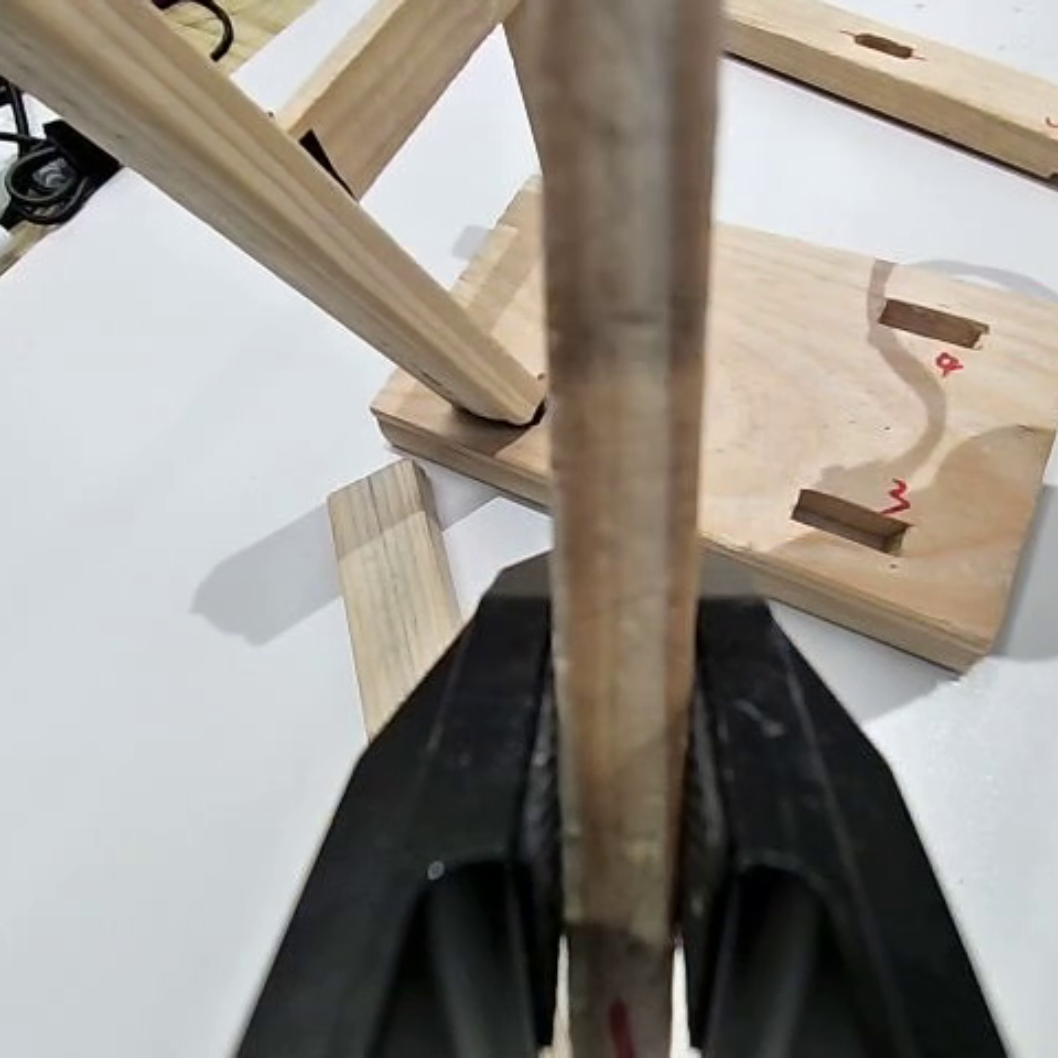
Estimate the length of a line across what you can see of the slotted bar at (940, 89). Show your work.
Physical size ~ 4.7 cm
Edges: (923, 134), (958, 48)
Apparent size = sqrt((958 - 923)**2 + (134 - 48)**2) = 93 px
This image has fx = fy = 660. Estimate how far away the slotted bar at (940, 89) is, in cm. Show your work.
Depth = focal length * physical size / apparent size = 660 * 4.7 / 93 = 33.4 cm
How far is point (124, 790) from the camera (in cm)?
24.0
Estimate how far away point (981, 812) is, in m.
0.206
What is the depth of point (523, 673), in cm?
6.5
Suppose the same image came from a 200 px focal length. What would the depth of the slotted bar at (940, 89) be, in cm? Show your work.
Depth = focal length * physical size / apparent size = 200 * 4.7 / 93 = 10.1 cm
